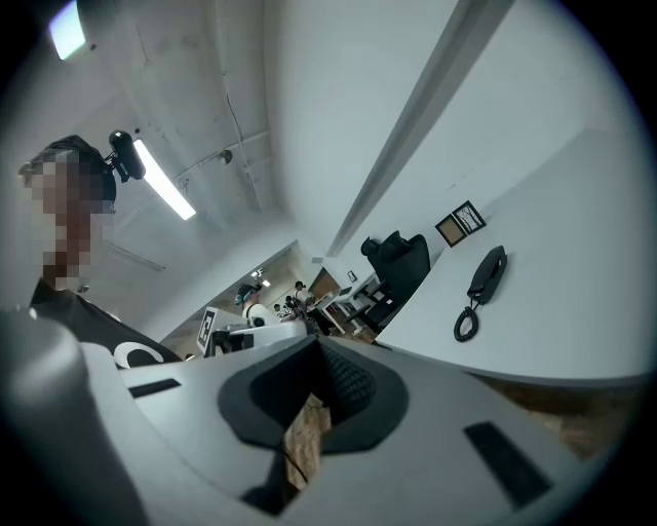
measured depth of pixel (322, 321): 310 cm
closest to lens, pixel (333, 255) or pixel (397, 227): pixel (397, 227)
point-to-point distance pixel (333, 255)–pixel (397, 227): 157 cm
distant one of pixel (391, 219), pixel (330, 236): pixel (330, 236)
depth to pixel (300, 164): 158 cm
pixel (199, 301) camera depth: 218 cm
